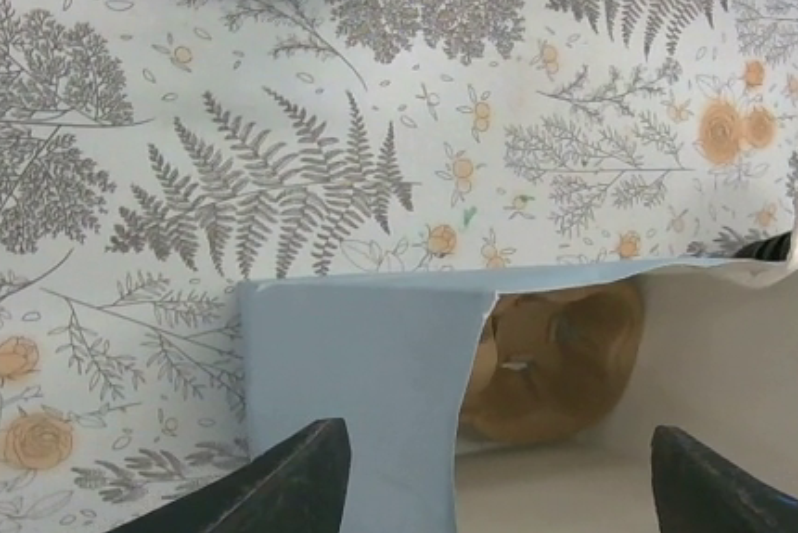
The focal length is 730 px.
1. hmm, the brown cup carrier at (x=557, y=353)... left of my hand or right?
Right.
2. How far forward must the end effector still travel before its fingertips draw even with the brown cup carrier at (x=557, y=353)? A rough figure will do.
The brown cup carrier at (x=557, y=353): 0.21 m.
